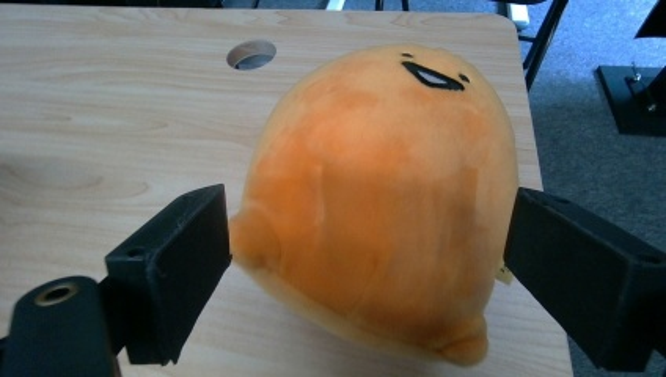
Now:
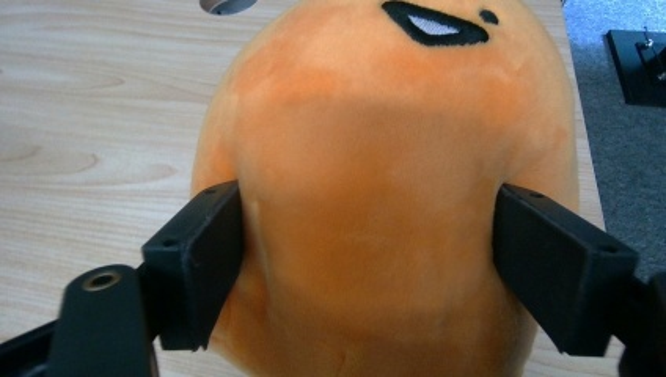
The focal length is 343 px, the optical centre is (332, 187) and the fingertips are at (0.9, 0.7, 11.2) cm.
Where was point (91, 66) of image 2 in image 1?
[141, 113]
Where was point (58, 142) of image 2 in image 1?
[117, 173]
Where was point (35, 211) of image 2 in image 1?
[100, 227]
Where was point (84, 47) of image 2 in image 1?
[134, 98]
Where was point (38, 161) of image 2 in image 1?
[101, 188]
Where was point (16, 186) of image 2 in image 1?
[86, 208]
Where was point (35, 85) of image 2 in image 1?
[97, 129]
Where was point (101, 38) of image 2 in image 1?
[148, 90]
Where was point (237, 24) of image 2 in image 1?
[257, 77]
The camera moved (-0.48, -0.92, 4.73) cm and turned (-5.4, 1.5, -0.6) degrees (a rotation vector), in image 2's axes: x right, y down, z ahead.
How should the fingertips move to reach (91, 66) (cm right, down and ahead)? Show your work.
Match in image 1: (141, 113)
Lens distortion: small
Without the rotation = (141, 113) rotated by (5.4, -1.5, 0.6) degrees = (125, 75)
Disparity in x = 125 − 91 = 34 px
Pixels from centre = 125 − 332 = -207 px
Depth = (focal length × move right − pixels from centre × move ahead) / disparity = (343 × (-0.48) − (-207) × 4.73) / 34 = (-164.64 − (-979.11)) / 34 = 814.47 / 34 = 24.0 cm
Right of the camera ≈ -17.1 cm
Down from the camera ≈ -8.6 cm
Offset = (right, down, depth) − fingertips = (-17.1, -8.6, 24.0) − (0.9, 0.7, 11.2) = (-18.0, -9.3, 12.8) cm
Between the fingers? no
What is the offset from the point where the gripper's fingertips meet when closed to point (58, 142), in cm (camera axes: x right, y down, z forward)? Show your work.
Match in image 1: (117, 173)
Lens distortion: small
Without the rotation = (117, 173) rotated by (5.4, -1.5, 0.6) degrees = (103, 138)
Disparity in x = 103 − 58 = 45 px
Pixels from centre = 103 − 332 = -229 px
Depth = (focal length × move right − pixels from centre × move ahead) / disparity = (343 × (-0.48) − (-229) × 4.73) / 45 = (-164.64 − (-1083.17)) / 45 = 918.53 / 45 = 20.4 cm
Right of the camera ≈ -16.5 cm
Down from the camera ≈ -2.7 cm
Offset = (right, down, depth) − fingertips = (-16.5, -2.7, 20.4) − (0.9, 0.7, 11.2) = (-17.4, -3.4, 9.2) cm
Between the fingers? no
